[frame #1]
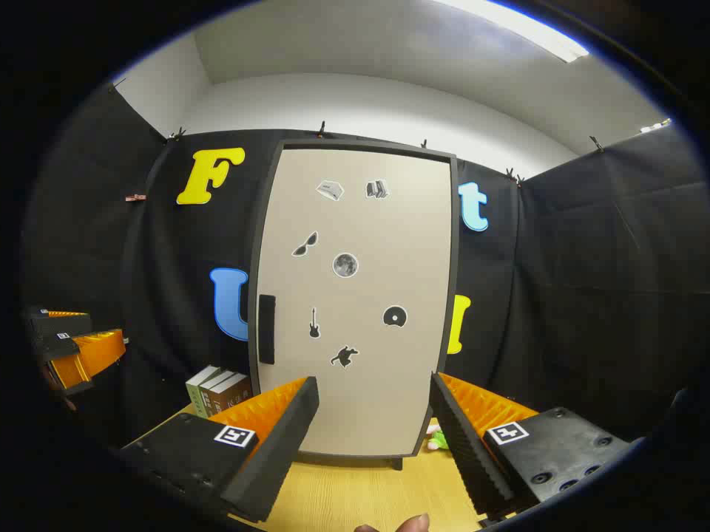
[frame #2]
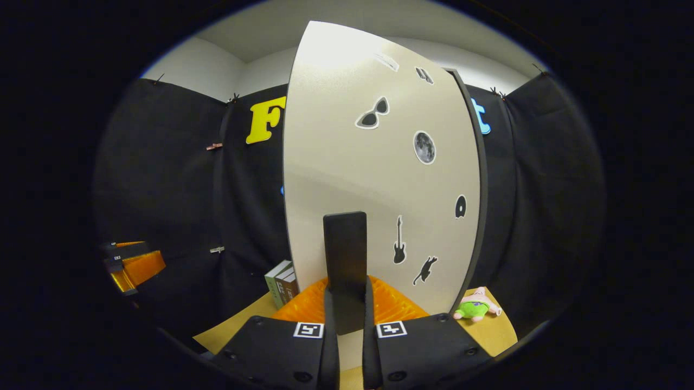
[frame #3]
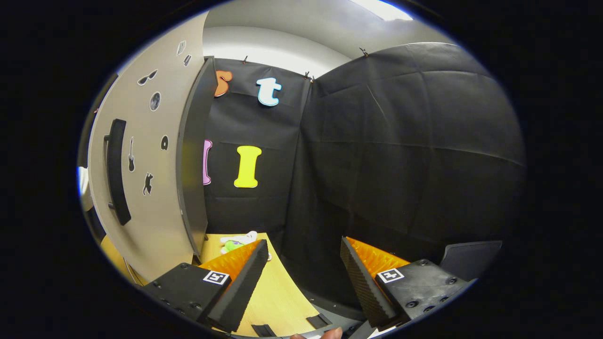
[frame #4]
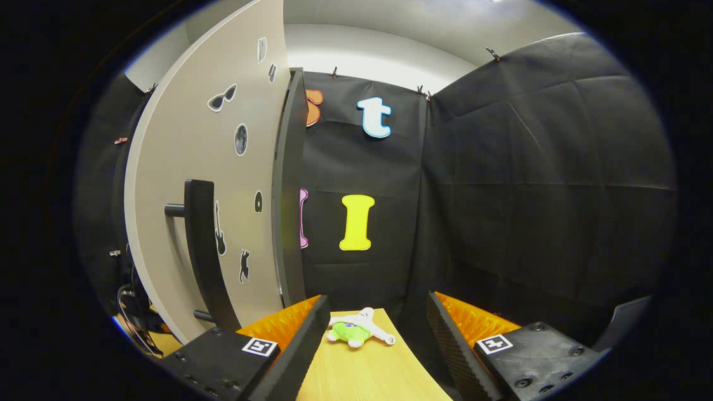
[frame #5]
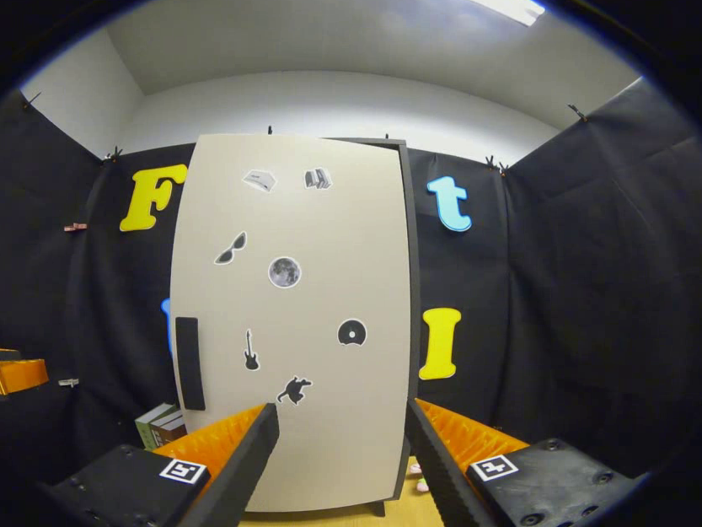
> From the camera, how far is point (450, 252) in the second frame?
About 10 inches
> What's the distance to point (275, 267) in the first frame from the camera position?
About 17 inches
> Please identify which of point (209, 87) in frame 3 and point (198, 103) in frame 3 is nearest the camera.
Point (198, 103) in frame 3
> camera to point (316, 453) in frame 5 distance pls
About 14 inches
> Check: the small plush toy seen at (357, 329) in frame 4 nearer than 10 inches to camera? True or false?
False
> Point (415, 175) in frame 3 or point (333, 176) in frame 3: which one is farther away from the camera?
Point (333, 176) in frame 3
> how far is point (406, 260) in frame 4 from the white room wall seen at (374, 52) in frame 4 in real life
About 63 inches
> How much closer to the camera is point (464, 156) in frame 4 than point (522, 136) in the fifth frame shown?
22 inches
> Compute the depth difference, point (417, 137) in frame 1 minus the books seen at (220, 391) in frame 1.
About 25 inches
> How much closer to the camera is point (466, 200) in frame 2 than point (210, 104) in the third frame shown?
13 inches
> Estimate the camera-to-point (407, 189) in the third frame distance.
About 18 inches
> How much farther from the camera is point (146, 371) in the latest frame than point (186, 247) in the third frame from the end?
14 inches
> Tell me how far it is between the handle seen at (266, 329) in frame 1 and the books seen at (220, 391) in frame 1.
About 12 inches
